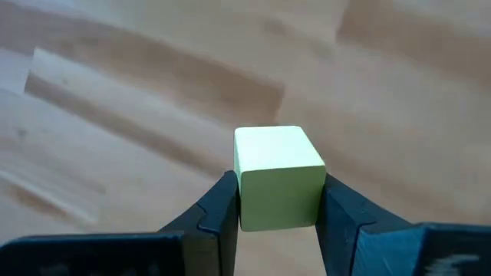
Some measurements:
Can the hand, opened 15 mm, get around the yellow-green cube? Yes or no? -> No
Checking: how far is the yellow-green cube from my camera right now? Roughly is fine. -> It's roughly 82 mm from the lens.
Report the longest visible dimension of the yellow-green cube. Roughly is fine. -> I make the yellow-green cube about 41 mm.
